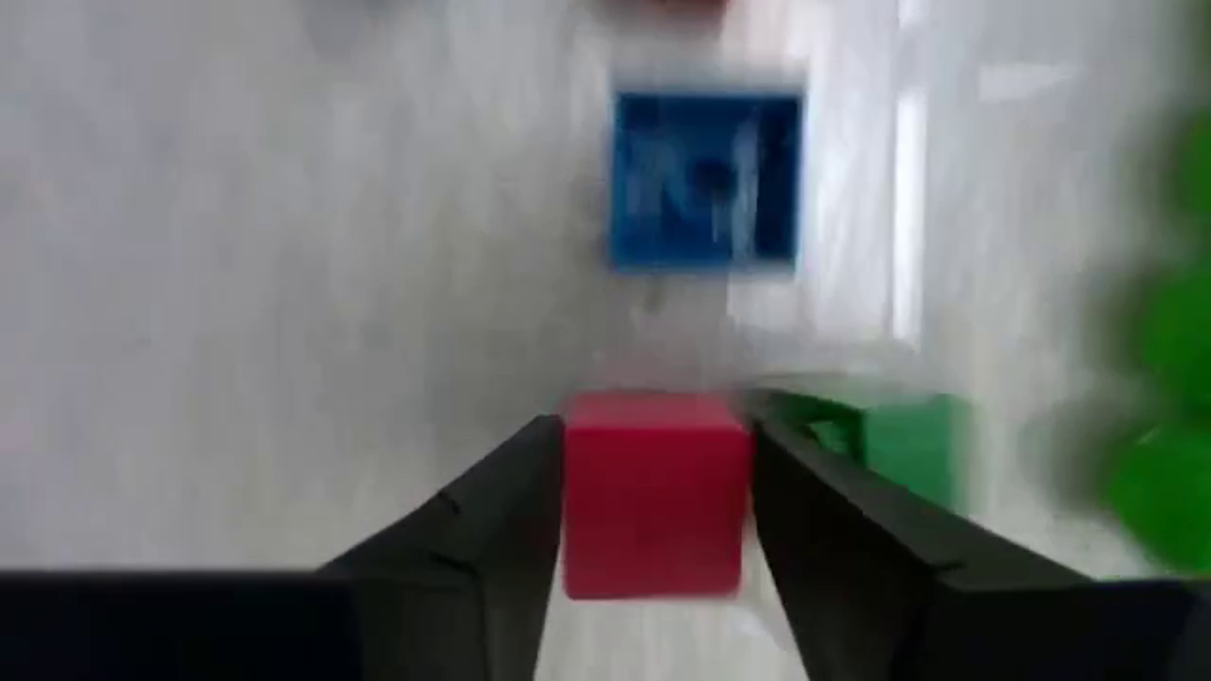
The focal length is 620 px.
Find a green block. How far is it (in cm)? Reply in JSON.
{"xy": [1158, 492], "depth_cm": 10.2}
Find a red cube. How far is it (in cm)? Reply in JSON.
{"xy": [657, 451], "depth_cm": 9.6}
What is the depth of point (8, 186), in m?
0.12
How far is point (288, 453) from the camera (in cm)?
13.0
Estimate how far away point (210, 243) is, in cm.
12.4
